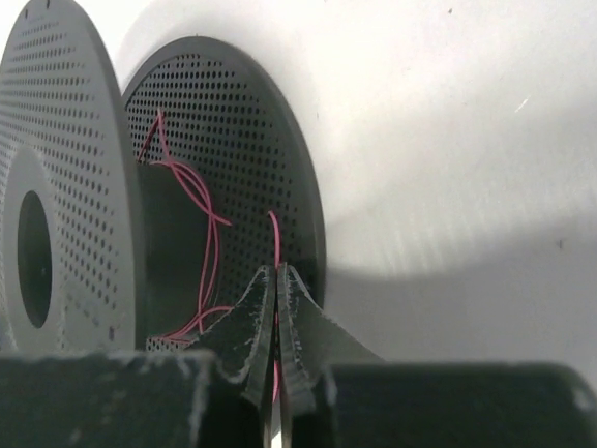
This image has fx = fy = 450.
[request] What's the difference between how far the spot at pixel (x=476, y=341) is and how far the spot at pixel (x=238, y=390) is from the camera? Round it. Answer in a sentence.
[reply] It's 0.07 m farther away.
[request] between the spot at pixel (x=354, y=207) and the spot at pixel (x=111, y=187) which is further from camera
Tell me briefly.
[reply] Probably the spot at pixel (x=354, y=207).
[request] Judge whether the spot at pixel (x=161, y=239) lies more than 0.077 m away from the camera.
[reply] Yes.
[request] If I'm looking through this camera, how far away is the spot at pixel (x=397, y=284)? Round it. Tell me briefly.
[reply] Depth: 0.13 m.
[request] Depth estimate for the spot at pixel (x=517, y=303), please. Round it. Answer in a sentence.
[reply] I'd say 0.11 m.
